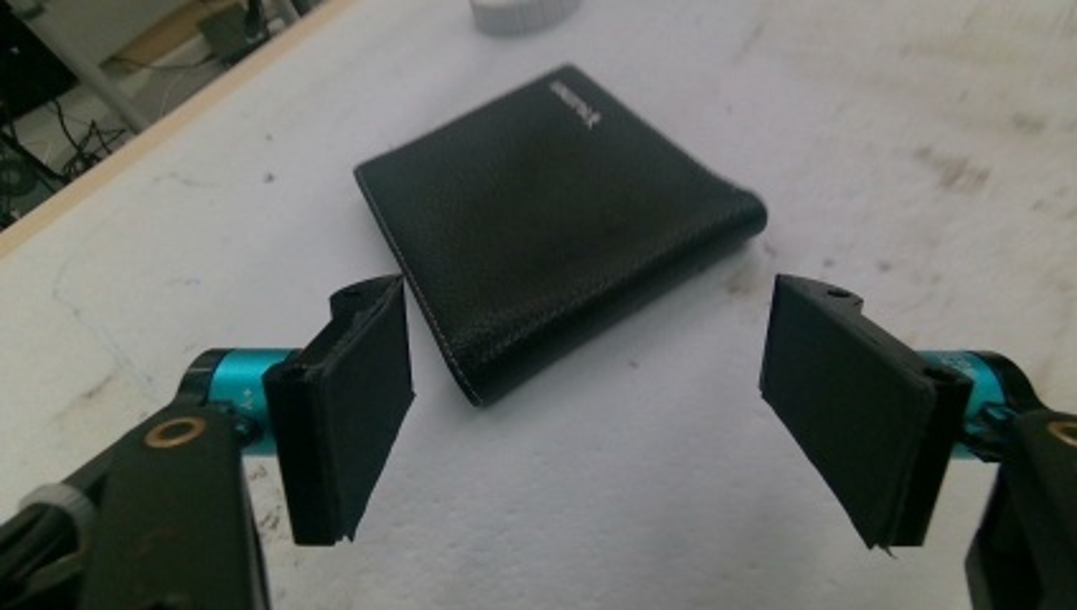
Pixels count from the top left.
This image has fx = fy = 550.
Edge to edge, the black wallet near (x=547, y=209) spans 0.09 m.
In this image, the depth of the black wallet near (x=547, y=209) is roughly 0.17 m.
